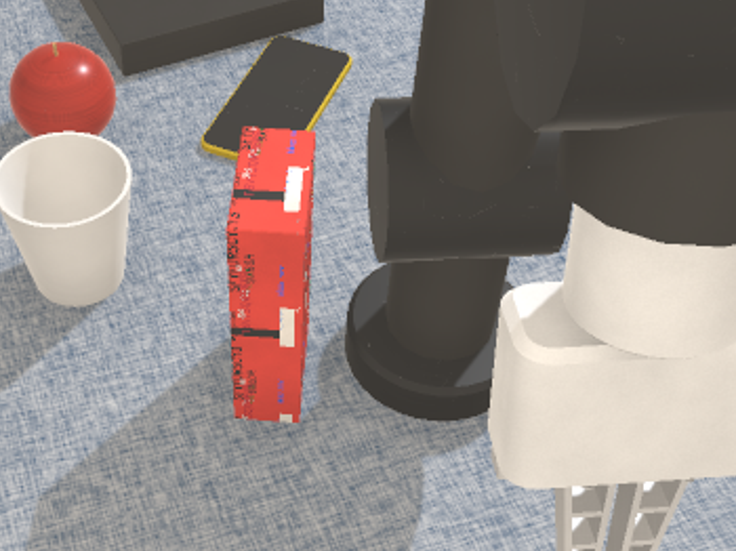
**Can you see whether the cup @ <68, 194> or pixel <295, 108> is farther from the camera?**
pixel <295, 108>

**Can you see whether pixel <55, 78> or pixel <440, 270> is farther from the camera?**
pixel <55, 78>

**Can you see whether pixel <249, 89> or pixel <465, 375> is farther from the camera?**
pixel <249, 89>

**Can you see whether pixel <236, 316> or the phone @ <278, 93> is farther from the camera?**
the phone @ <278, 93>

